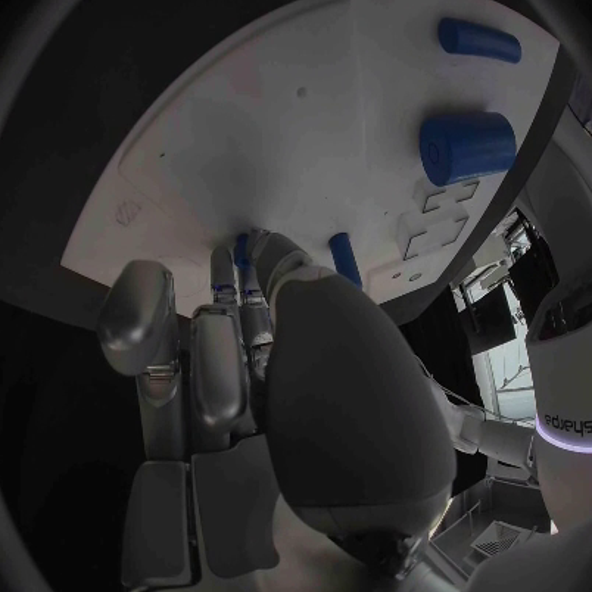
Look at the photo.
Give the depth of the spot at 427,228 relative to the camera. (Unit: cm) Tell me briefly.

The depth is 14.9cm.

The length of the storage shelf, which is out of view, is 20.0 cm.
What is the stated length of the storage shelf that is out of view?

20.0 cm

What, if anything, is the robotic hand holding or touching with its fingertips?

It appears to be holding a small blue peg.

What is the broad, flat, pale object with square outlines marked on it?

It is a white board or work surface.

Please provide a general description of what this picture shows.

A grey robotic hand reaches toward a pale work surface bearing several blue cylindrical objects, with part of a white robot visible at the right.

